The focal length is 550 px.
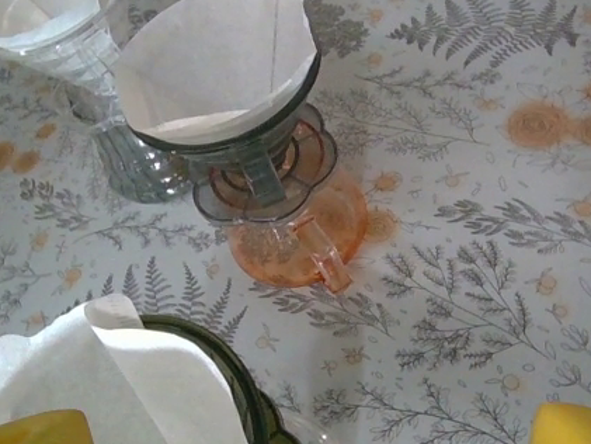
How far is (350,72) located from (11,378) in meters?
0.377

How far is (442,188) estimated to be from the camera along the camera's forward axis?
39.9 cm

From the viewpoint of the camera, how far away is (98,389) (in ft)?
0.679

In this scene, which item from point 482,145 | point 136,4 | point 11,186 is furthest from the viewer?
point 136,4

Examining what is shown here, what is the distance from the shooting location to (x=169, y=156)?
1.381 ft

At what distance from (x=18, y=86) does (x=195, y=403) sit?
0.543m

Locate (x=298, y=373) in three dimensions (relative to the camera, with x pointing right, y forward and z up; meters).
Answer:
(0.002, 0.357, -0.098)

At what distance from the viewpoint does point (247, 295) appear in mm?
397

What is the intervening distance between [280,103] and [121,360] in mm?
129

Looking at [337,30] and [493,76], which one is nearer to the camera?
[493,76]

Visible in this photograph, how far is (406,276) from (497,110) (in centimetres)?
15.6

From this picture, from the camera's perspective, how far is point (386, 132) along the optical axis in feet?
1.441

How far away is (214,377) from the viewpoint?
0.584 ft

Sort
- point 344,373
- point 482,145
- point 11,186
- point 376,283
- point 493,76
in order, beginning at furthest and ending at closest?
point 11,186 → point 493,76 → point 482,145 → point 376,283 → point 344,373

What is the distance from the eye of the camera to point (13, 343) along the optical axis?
0.195m

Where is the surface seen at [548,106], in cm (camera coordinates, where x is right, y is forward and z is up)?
(19.2, 41.1, 8.8)

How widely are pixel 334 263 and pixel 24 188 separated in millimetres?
352

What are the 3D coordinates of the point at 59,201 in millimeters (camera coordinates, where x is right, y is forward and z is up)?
(-214, 501, 18)

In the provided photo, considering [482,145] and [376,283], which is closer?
[376,283]

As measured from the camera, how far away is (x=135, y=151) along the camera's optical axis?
0.411m

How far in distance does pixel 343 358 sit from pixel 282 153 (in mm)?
140

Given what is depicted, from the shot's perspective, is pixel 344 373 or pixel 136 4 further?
pixel 136 4

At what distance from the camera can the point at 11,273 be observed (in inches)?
18.53
